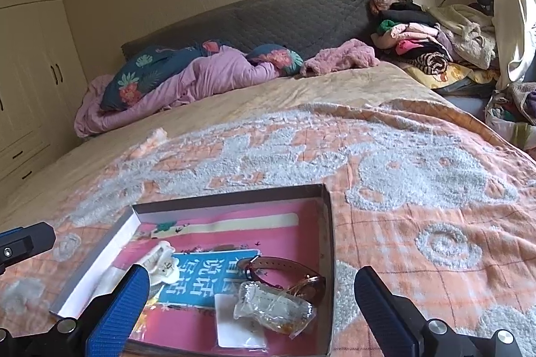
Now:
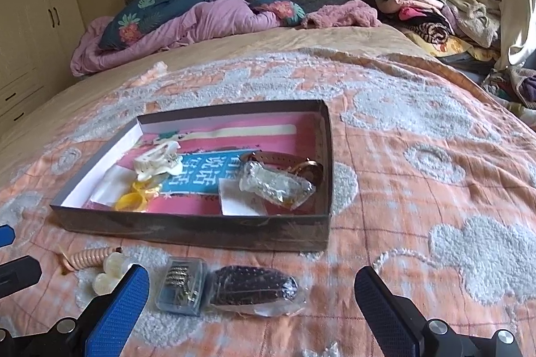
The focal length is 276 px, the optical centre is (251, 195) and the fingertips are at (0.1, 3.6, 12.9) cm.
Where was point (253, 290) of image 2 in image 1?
out of view
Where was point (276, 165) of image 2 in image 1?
[275, 274]
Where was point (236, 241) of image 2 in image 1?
out of view
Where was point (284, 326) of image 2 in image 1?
out of view
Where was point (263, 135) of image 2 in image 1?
[263, 228]
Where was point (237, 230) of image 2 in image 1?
out of view
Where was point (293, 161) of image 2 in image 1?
[293, 268]
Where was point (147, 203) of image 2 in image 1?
[145, 317]
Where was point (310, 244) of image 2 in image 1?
out of view
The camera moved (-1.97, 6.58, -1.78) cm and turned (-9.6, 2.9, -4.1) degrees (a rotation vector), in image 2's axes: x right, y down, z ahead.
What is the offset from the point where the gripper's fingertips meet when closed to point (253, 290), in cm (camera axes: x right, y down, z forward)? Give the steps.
Same point in image 1: out of view, so can't triangulate
Depth by eye: about 17.6 cm
Right of the camera: about 0.1 cm
Down from the camera: about 6.3 cm
Offset = (right, down, depth) - fingertips = (0.1, 6.3, 17.6) - (0.1, 3.6, 12.9) = (0.0, 2.7, 4.7) cm
Between the fingers? no
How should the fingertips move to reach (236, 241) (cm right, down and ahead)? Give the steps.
Same point in image 1: out of view, so can't triangulate
Depth by eye: about 22.1 cm
Right of the camera = (x - centre x) * depth / focal length = (236 - 251) * 22.1 / 276 = -1.2 cm
Down from the camera = (y - centre y) * depth / focal length = (241 - 195) * 22.1 / 276 = 3.7 cm
Offset = (right, down, depth) - fingertips = (-1.2, 3.7, 22.1) - (0.1, 3.6, 12.9) = (-1.3, 0.1, 9.2) cm
Between the fingers? no
